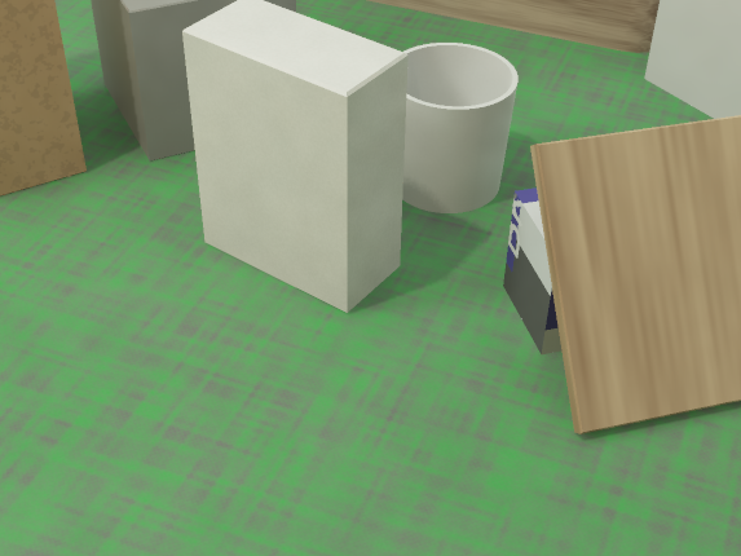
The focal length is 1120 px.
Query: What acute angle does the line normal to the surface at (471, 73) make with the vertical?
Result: 87 degrees
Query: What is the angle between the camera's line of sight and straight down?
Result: 50 degrees
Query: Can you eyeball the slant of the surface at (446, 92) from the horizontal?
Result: 87 degrees
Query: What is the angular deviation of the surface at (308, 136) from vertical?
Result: 0 degrees
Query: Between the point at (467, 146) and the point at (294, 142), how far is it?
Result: 70 mm
